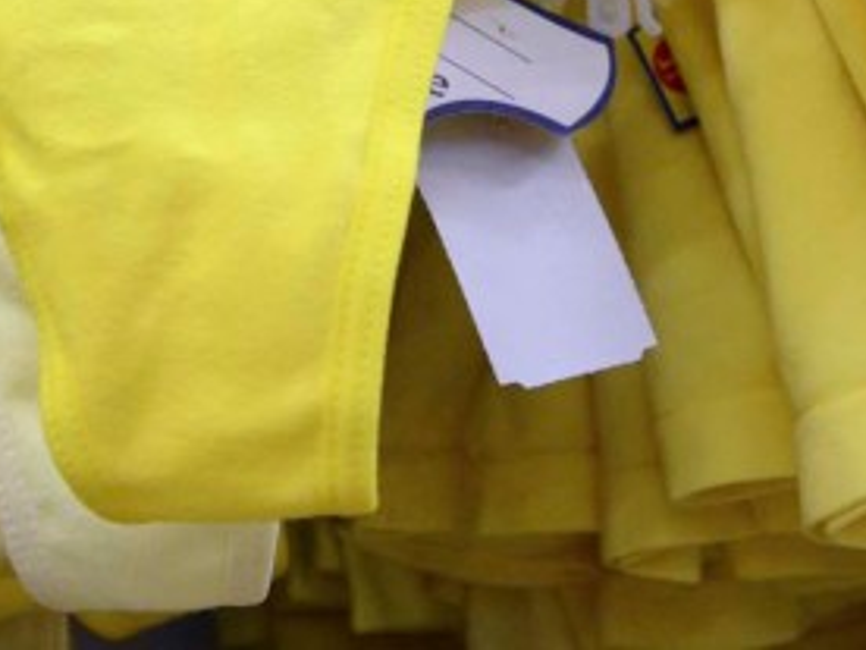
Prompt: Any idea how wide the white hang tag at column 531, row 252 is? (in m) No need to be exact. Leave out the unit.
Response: 0.03

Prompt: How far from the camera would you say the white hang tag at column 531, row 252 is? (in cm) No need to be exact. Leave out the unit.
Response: 67

